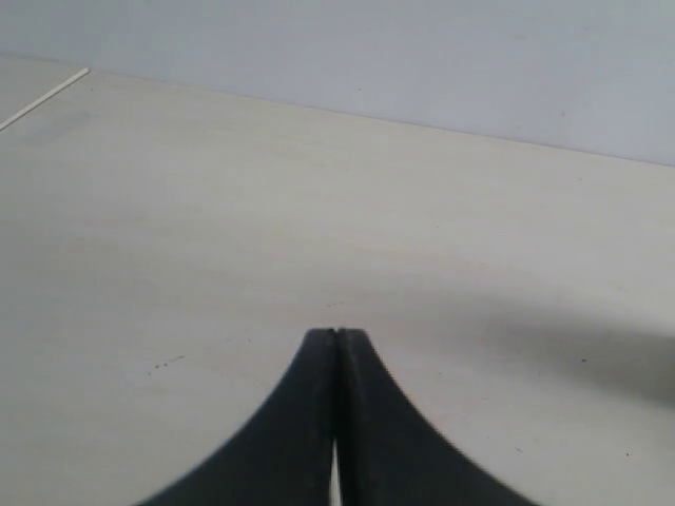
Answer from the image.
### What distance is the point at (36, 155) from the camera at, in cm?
50.1 cm

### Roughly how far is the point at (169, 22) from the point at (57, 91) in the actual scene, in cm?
15.5 cm

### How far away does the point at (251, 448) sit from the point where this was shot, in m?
0.070 m

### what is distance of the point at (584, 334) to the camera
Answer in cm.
37.8 cm

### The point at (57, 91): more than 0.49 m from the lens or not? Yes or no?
Yes

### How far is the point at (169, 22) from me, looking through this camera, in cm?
62.9 cm

